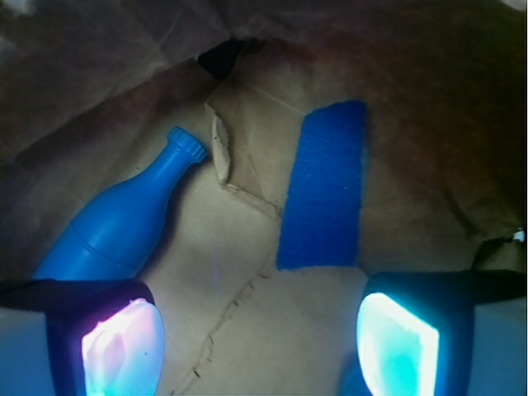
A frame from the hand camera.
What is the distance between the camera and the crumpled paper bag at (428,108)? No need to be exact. 113 mm
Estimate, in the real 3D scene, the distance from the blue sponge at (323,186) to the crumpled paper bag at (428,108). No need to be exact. 62 mm
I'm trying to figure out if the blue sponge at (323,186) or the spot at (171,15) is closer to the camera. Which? the spot at (171,15)
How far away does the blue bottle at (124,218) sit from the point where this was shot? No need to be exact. 104 mm
